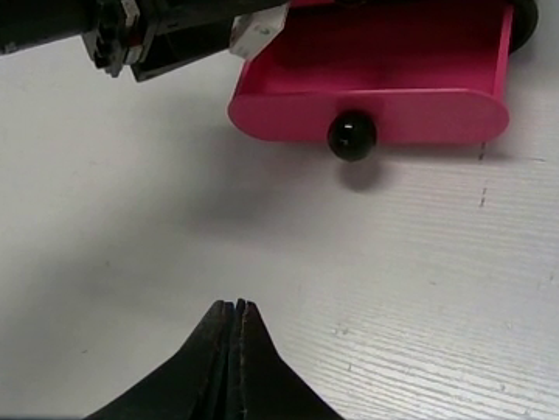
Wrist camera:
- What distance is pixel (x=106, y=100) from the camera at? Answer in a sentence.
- From the lens, pixel (x=106, y=100) is about 53.8 cm away.
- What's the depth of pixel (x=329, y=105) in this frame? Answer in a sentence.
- Relative to the camera, pixel (x=329, y=105) sits at a depth of 38.1 cm.
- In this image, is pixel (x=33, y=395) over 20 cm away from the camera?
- yes
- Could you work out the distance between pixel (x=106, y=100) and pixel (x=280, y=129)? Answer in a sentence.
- distance from pixel (x=106, y=100) to pixel (x=280, y=129) is roughly 20.0 cm
